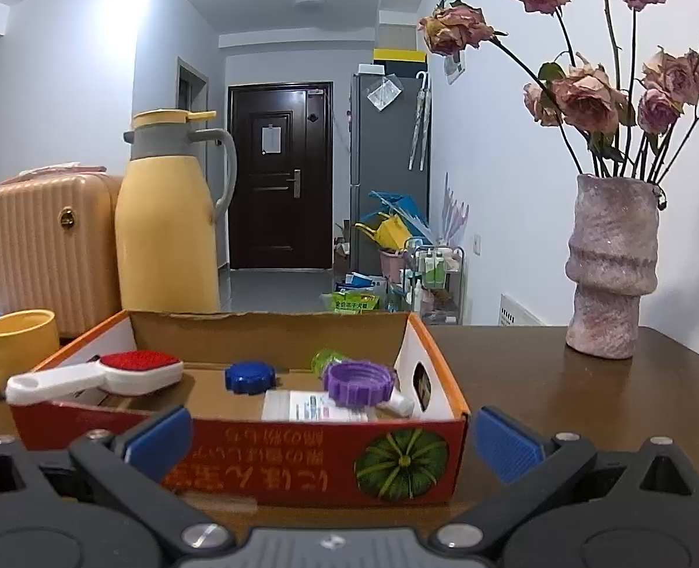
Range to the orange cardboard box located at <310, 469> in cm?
24.9
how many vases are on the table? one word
One
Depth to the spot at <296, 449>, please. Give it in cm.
24.4
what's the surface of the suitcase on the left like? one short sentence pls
It has raised vertical ribs running down its shell.
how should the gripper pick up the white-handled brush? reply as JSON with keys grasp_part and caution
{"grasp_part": "white handle", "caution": "lift it clear of the box rim before moving sideways"}
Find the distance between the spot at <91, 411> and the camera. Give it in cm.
23.5
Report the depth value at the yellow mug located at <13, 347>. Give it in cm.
34.7
